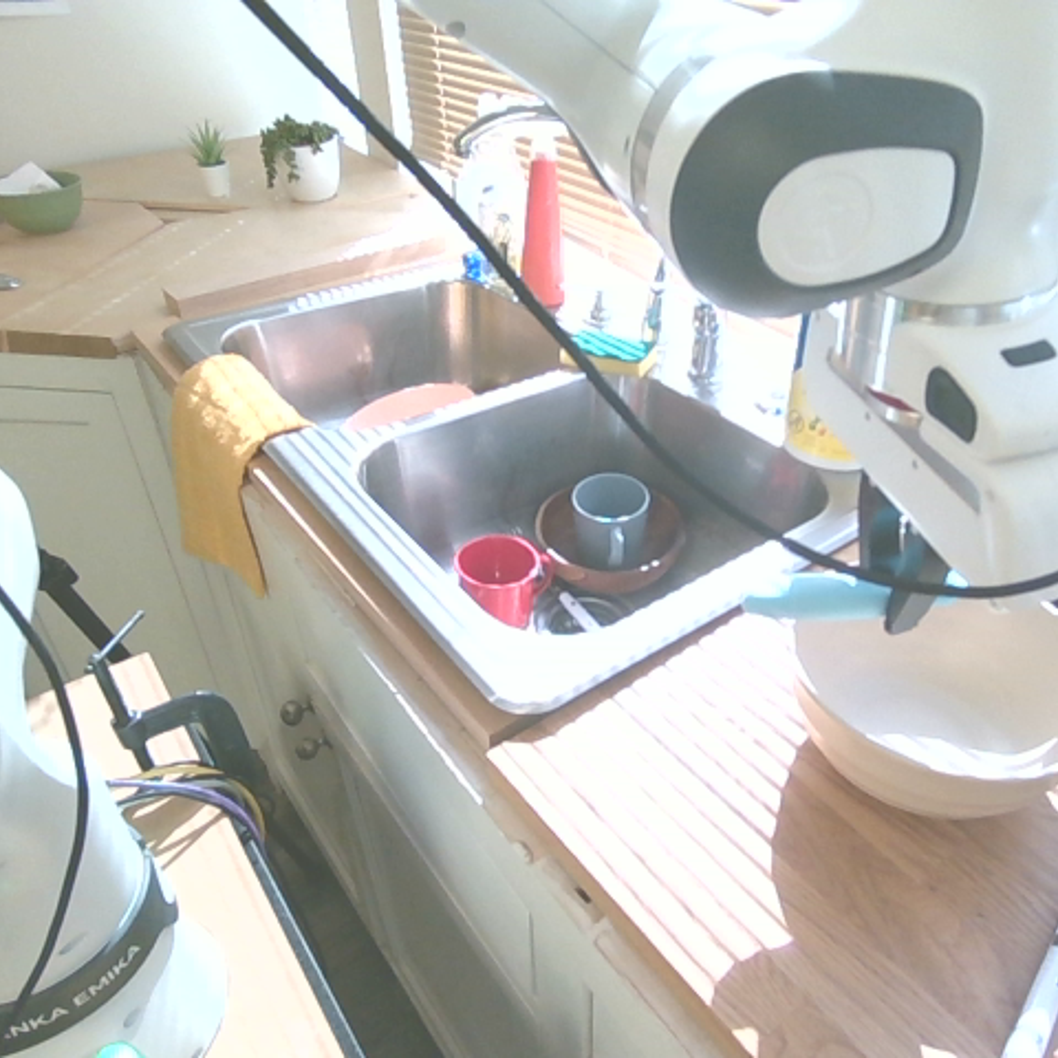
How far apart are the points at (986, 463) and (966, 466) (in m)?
0.016
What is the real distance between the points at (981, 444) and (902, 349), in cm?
5.5
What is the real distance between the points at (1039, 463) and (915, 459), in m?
0.069
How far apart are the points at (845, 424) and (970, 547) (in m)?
0.117
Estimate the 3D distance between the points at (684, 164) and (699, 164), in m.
0.007
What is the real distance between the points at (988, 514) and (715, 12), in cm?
23.8
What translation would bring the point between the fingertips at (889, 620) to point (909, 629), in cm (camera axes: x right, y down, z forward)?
0.6, 0.3, -1.6
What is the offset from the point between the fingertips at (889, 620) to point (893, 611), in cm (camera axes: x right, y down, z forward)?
-1.0, -0.8, -3.3
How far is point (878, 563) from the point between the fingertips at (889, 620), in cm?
4.3
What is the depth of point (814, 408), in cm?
50.7
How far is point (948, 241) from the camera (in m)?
0.309
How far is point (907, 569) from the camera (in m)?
0.456
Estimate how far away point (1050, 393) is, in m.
0.335
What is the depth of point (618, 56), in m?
0.364
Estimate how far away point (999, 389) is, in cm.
33.7
